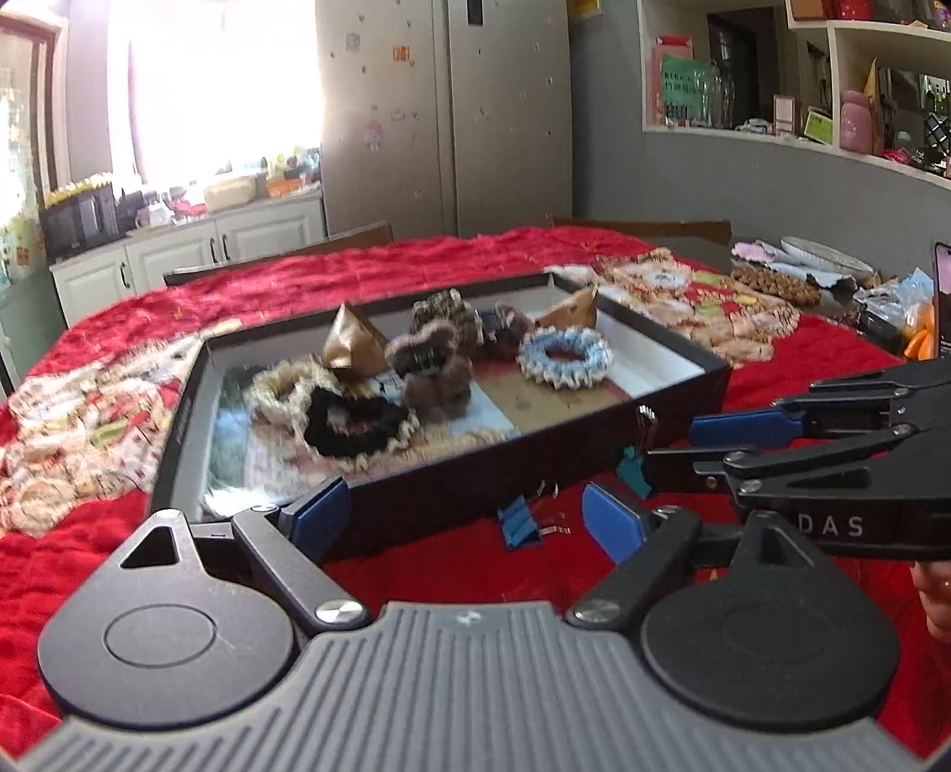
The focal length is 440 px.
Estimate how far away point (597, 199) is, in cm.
153.8
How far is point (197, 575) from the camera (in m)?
0.06
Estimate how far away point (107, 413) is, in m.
0.28
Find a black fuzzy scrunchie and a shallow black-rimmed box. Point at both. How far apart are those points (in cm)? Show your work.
Black fuzzy scrunchie: pixel (387, 416), depth ≈ 23.7 cm
Shallow black-rimmed box: pixel (474, 475), depth ≈ 18.4 cm
Offset across the image ≈ 5.1 cm
Depth offset = 23.7 - 18.4 = 5.3 cm
Total distance = √(offset across the image² + depth offset²) = √(5.1² + 5.3²) = 7.4 cm
